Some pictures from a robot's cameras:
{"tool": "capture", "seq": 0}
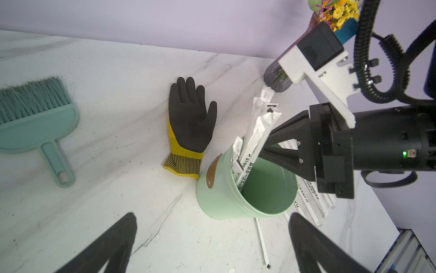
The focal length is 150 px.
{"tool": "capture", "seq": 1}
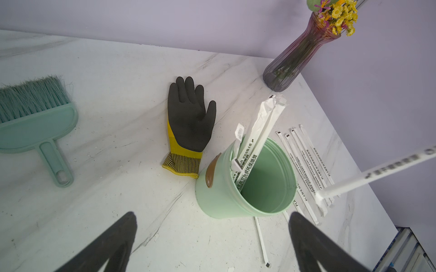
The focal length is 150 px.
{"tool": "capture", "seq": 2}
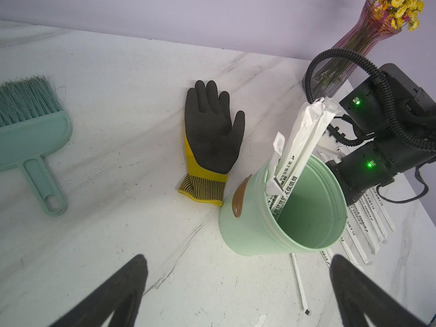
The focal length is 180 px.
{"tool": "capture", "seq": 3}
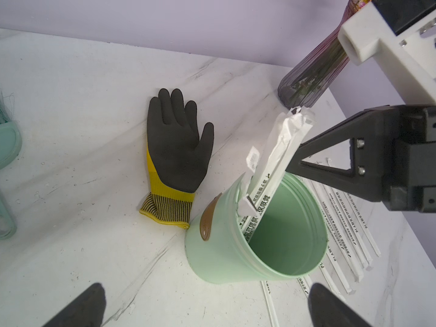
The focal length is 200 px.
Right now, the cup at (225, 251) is 0.108 m from the gripper tips.
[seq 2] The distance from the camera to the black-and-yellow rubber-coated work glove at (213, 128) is 0.347 m.
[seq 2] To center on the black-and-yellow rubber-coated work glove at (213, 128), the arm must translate left.
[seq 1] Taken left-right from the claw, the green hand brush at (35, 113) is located 0.299 m to the left.
